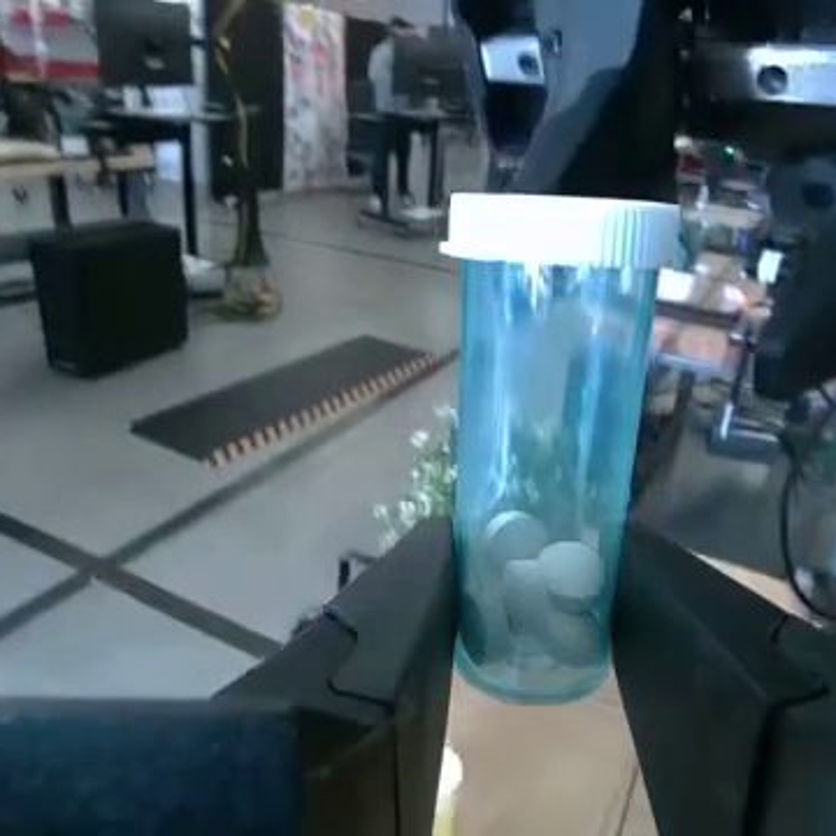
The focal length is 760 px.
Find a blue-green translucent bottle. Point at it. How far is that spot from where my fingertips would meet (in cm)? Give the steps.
Where the fingertips would meet: pixel (543, 556), depth ≈ 11.0 cm
Blue-green translucent bottle: pixel (539, 465), depth ≈ 9.2 cm
Forward = object depth − fingertip depth = 9.2 − 11.0 = -1.8 cm
Right of the fingertips ≈ -0.2 cm
Down from the fingertips ≈ -1.4 cm
Total distance = √(forward² + right² + down²) = √((-1.8)² + (-0.2)² + (-1.4)²) = 2.3 cm
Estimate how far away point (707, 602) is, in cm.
7.7
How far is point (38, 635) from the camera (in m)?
1.786
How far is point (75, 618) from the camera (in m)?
1.846
